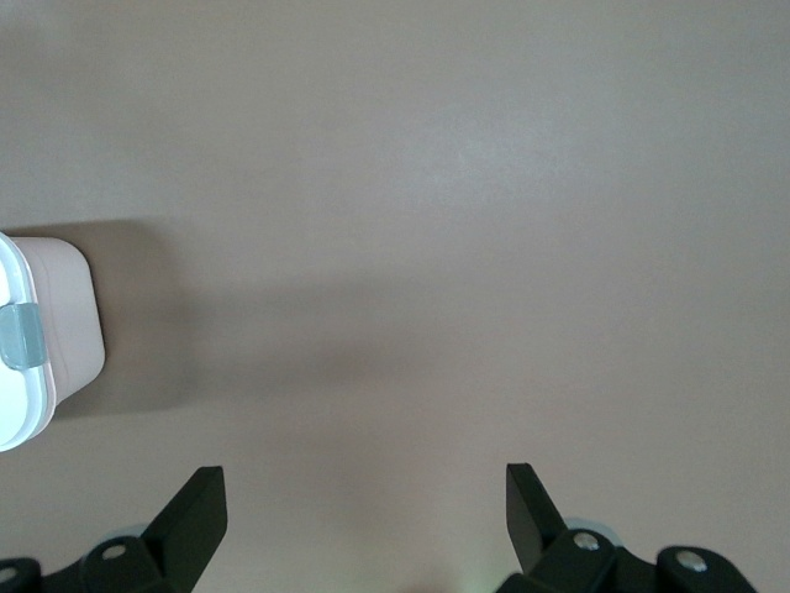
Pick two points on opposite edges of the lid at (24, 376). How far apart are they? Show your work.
True size ≈ 19.7 cm
Endpoints: (24, 258), (24, 441)
Size in pixels = 441 - 258 = 183 px
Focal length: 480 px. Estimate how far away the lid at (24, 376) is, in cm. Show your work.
Distance from the camera = focal length · true size / size in pixels = 480 · 19.7 / 183 = 51.7 cm
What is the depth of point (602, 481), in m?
0.653
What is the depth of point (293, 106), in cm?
57.7
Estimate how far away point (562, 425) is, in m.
0.640
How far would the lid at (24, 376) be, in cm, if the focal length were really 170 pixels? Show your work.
Distance from the camera = focal length · true size / size in pixels = 170 · 19.7 / 183 = 18.3 cm
